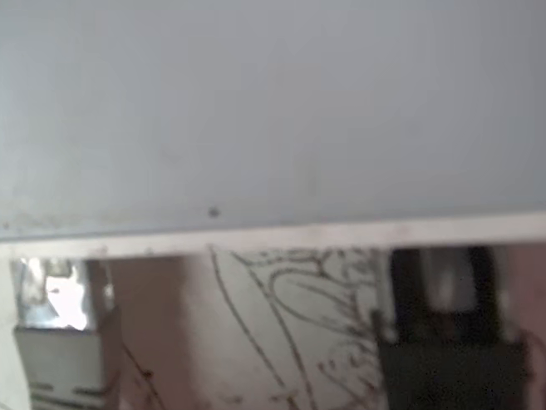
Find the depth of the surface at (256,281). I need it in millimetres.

~87 mm.

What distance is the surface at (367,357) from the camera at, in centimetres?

~8.9 cm.

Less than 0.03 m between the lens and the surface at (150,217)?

No.

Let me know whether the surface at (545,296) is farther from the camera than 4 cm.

Yes.

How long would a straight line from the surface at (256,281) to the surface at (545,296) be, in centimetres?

~3.3 cm.

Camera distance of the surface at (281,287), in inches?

~3.4 in.

